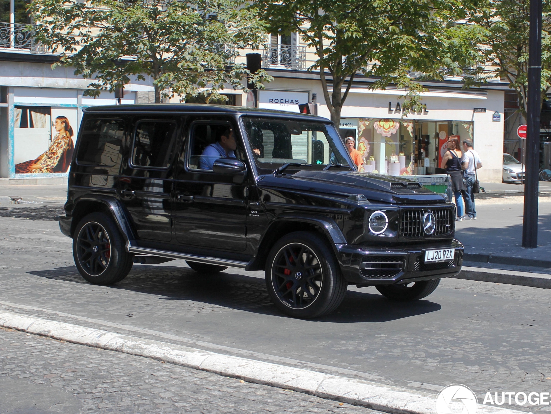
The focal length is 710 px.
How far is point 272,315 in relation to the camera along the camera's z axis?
6452 millimetres

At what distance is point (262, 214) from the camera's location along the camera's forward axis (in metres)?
6.45

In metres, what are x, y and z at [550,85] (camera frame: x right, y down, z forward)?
(9.13, -4.03, 23.59)

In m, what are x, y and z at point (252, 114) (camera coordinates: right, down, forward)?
(-0.22, -0.90, 6.94)

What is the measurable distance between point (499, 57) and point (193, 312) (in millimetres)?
19763

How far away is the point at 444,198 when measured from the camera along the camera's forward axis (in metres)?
6.54

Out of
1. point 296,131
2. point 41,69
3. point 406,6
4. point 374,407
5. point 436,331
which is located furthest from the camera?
point 41,69

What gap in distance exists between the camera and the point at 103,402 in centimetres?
409

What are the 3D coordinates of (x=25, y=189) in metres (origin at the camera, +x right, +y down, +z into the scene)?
(-8.36, -0.59, 23.82)

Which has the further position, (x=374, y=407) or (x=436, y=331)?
(x=436, y=331)

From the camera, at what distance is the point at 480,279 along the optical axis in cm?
893

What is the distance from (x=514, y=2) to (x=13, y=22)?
660 inches

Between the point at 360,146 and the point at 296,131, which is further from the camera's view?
the point at 360,146

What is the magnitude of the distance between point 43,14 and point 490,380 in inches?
570

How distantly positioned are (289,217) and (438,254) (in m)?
1.36

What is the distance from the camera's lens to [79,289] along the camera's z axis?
7.64 m

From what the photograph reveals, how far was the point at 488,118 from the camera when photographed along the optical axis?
34.6 m

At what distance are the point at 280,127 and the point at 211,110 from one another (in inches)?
27.6

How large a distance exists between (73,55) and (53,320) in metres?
12.2

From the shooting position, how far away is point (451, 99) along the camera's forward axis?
33289mm

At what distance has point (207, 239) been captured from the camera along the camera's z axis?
689 centimetres

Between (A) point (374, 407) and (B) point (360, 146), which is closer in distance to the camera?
(A) point (374, 407)

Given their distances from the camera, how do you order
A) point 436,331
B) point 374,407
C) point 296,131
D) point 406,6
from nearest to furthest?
1. point 374,407
2. point 436,331
3. point 296,131
4. point 406,6
